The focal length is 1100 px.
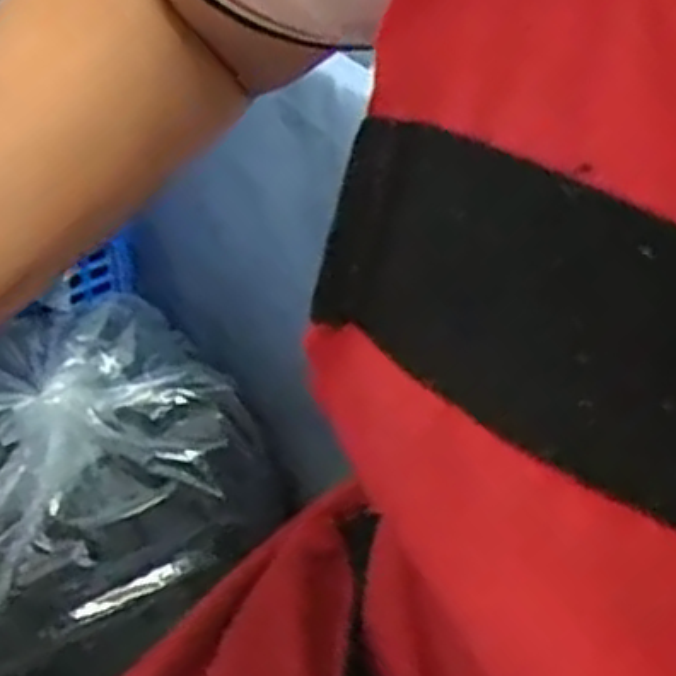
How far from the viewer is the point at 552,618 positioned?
0.605 feet

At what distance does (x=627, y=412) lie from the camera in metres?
0.185

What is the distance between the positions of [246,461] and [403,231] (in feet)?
2.046

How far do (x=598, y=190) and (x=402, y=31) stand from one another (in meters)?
0.047

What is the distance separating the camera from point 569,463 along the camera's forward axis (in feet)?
0.614

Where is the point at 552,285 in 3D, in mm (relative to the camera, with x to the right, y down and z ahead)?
(36, -9, 189)

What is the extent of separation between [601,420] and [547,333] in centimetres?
1.7

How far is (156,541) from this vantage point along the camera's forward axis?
77.6cm

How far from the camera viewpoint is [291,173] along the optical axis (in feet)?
2.534

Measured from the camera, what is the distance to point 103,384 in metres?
0.822

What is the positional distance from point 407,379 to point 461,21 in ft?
0.219

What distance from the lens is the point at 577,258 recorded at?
0.188m

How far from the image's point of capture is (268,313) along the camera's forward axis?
0.945 m

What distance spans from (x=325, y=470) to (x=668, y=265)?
0.898m

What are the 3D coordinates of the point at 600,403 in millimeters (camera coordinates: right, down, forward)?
(43, 11, 186)

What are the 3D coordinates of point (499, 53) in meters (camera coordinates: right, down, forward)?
(0.027, -0.048, 0.193)

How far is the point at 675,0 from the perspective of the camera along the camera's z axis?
6.88 inches

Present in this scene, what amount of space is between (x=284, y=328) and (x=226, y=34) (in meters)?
0.576
